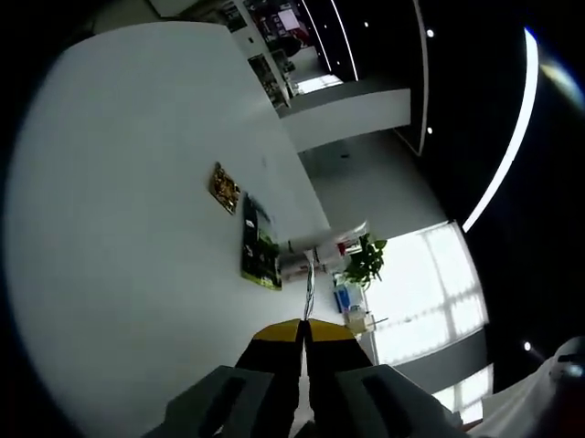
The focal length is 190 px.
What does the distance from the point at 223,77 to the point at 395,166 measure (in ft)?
10.320

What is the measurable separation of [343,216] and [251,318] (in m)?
2.654

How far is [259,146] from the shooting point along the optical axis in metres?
0.446

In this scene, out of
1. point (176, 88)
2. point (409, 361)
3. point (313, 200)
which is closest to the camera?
point (176, 88)

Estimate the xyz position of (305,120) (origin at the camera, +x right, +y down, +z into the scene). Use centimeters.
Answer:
(6.2, -147.6, 228.4)

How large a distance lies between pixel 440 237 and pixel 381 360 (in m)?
1.836

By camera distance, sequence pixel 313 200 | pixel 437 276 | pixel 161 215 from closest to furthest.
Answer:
1. pixel 161 215
2. pixel 313 200
3. pixel 437 276

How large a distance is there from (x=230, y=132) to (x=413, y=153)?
3506 mm

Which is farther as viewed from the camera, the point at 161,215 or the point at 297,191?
the point at 297,191

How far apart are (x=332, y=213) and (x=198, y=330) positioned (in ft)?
9.117

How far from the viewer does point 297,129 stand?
7.831 feet

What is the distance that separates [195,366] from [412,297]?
2.576 meters

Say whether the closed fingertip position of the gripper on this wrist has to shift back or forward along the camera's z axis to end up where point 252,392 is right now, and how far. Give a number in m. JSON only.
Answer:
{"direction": "back", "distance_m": 0.080}

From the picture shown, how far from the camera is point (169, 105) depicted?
6.03 inches

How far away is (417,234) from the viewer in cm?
235.2

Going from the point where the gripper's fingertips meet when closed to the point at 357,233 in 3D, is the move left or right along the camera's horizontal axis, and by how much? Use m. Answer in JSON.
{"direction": "right", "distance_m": 0.108}

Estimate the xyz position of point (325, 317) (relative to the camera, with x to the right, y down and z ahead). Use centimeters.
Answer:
(8.5, 29.4, 61.5)

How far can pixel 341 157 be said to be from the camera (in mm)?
3171

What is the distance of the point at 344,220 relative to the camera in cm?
274.3

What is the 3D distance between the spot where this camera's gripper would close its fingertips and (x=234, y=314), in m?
0.111

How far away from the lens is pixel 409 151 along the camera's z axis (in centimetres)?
286.9

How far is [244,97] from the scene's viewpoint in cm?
42.9

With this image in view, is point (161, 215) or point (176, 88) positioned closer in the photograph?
point (161, 215)

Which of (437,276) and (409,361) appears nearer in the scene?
(409,361)

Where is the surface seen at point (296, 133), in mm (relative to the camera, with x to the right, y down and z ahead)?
(-62, -1358, 2447)

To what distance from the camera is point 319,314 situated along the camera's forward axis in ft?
1.781

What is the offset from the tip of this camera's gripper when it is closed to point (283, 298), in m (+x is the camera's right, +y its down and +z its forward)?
(-0.029, 0.074, 0.217)
